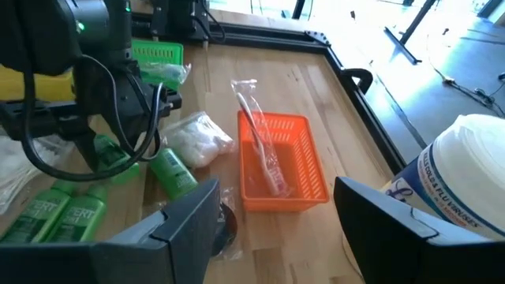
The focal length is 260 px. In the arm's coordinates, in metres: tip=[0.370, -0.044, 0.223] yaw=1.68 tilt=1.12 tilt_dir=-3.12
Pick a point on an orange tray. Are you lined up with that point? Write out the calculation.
Orange tray: at (288, 126)
Spot straight below the gripper: below the image
Offset right in the image ≈ 0.074 m
Offset up in the image ≈ 0.240 m
Image right, in the arm's axes = (cos(yaw), sin(yaw)) = (cos(1.68), sin(1.68)) = (-0.109, 0.994)
Image up, in the arm's axes = (-sin(yaw), cos(yaw)) = (-0.994, -0.109)
Move = offset right × image right + offset up × image up = 0.074 × (-0.109, 0.994) + 0.240 × (-0.994, -0.109) = (-0.247, 0.047) m
Goal = tip + move = (0.370, -0.044) + (-0.247, 0.047) = (0.123, 0.003) m
Length of the move = √((-0.247)² + 0.047²) = 0.251 m
Lined up (within 0.02 m)? 0.251 ≥ 0.02, so no
